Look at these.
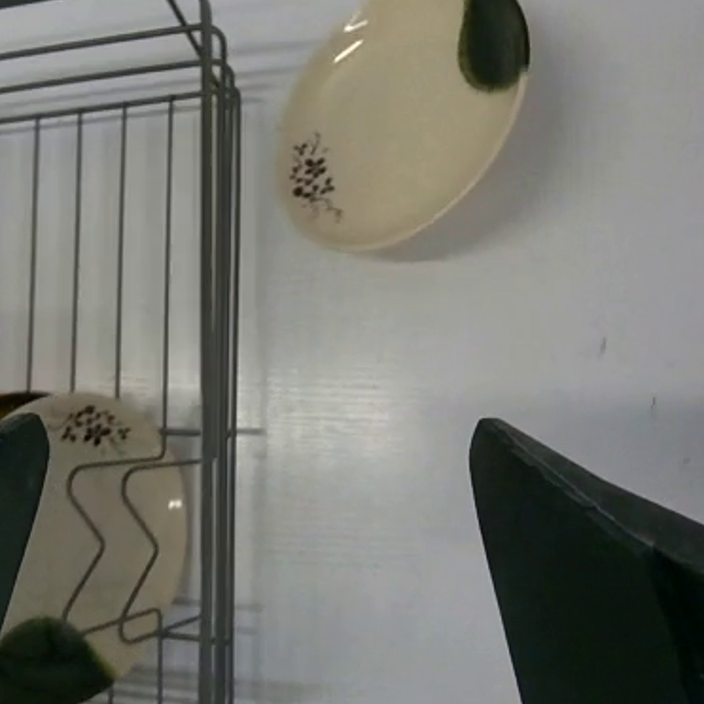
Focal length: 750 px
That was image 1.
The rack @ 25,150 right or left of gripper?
Left
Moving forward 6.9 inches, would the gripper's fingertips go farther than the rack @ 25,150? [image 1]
No
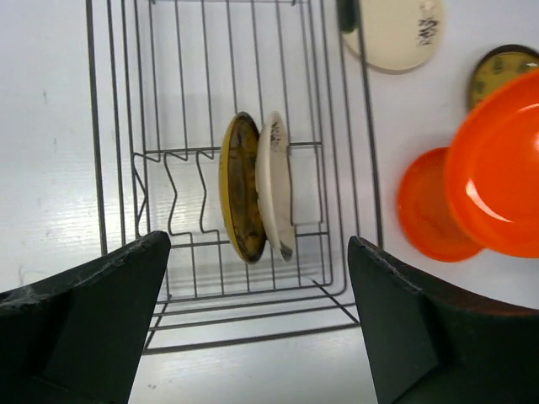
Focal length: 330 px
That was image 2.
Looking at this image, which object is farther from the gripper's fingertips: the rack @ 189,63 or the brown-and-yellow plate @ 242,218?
The rack
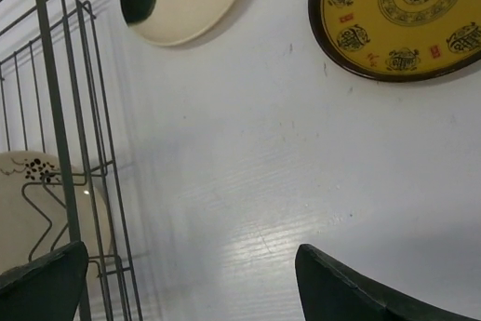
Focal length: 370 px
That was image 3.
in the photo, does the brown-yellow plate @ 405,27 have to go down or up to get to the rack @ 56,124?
Down
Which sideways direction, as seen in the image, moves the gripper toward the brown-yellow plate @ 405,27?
Right
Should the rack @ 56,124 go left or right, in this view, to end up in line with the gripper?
Right
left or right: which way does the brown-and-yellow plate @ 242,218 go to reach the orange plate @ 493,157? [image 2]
Right
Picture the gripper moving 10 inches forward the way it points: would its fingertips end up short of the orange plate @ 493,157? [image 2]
No
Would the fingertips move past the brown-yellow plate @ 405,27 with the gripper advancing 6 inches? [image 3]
No
